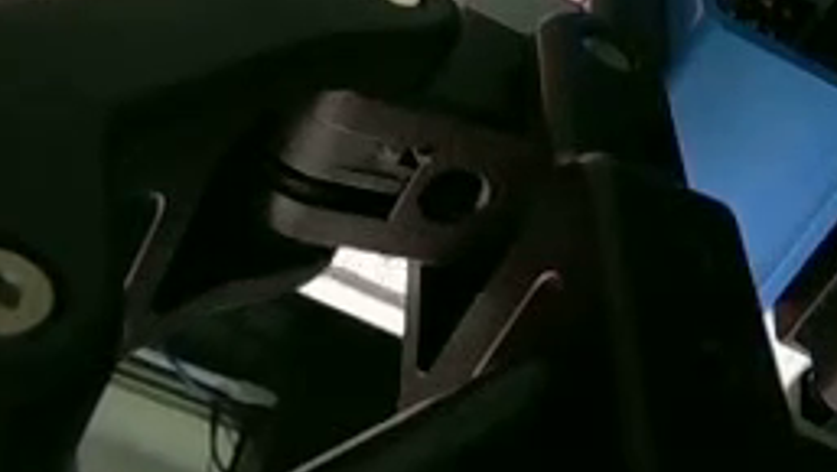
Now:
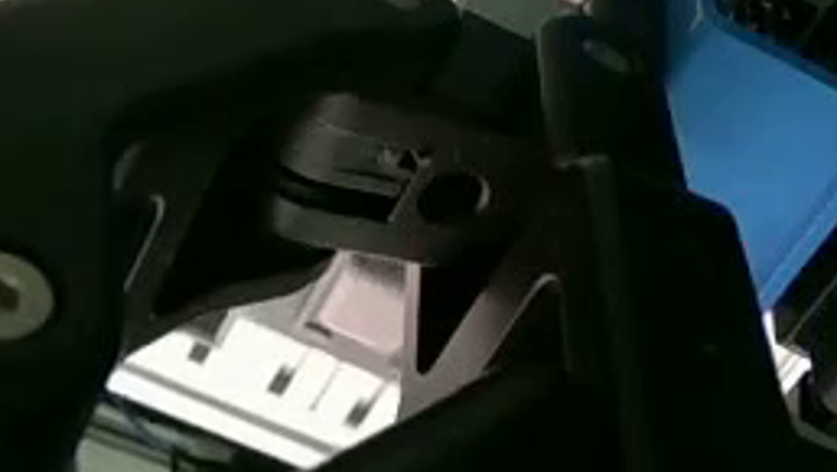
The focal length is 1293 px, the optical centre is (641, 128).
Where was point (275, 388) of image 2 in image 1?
hidden
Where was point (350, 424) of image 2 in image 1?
hidden
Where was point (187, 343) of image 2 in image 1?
hidden
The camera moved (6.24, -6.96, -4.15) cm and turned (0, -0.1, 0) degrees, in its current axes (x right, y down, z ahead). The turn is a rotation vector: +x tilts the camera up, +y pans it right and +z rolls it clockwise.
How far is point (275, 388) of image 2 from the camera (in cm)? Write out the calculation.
Same point in image 1: hidden, so can't triangulate
Depth ≈ 61.1 cm
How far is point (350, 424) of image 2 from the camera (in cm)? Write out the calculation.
Same point in image 1: hidden, so can't triangulate
Depth ≈ 62.4 cm
